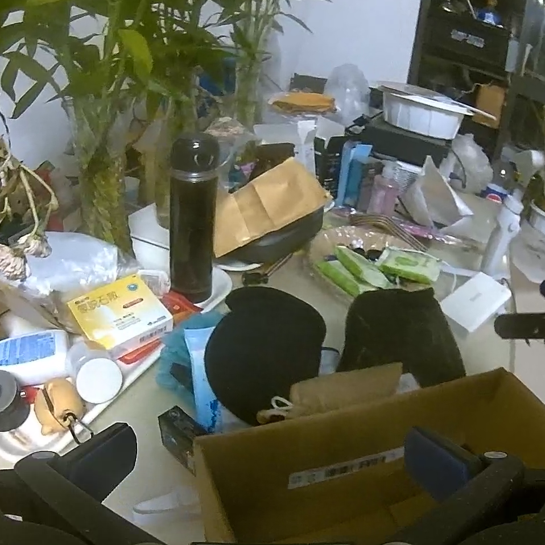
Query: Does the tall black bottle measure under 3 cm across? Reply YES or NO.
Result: NO.
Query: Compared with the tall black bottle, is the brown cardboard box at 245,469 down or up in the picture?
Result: Down.
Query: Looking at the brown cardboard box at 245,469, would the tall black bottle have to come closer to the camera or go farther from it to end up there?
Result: Closer.
